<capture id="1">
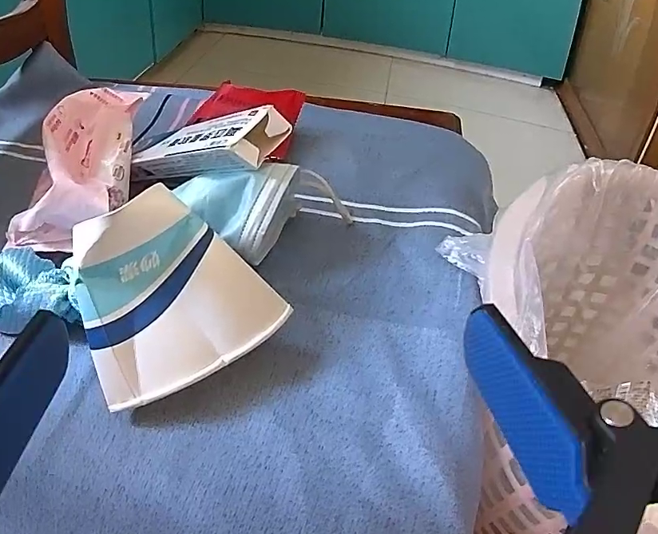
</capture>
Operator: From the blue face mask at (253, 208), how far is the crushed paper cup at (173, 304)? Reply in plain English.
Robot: Roughly 6.9 centimeters.
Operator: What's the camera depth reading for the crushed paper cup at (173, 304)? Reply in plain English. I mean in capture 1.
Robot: Approximately 20.7 centimeters.
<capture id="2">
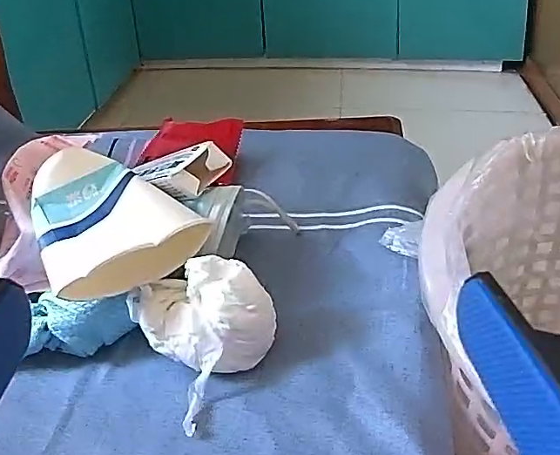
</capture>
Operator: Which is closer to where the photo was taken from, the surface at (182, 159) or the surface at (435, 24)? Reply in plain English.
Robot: That would be the surface at (182, 159).
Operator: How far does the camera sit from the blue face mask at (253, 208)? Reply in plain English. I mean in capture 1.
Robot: It's roughly 24.8 centimeters from the lens.
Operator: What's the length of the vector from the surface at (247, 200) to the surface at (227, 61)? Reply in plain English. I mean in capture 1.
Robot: That's roughly 129.8 centimeters.
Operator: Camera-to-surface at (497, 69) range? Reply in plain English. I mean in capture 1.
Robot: Looks like 145.5 centimeters.
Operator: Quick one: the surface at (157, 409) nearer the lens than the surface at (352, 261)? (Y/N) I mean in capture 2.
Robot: Y
